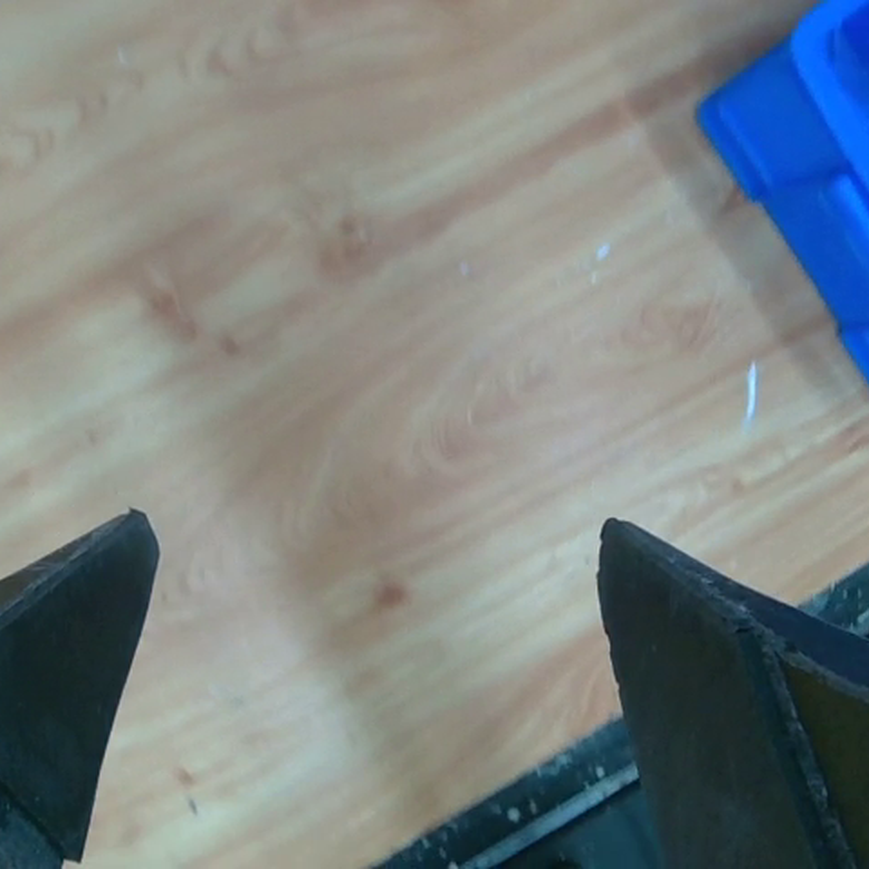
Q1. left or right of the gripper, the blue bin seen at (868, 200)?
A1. right

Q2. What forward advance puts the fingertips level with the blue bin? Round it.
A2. approx. 0.20m

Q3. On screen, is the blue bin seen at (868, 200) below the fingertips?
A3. no

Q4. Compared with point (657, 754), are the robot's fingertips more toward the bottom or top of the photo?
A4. top

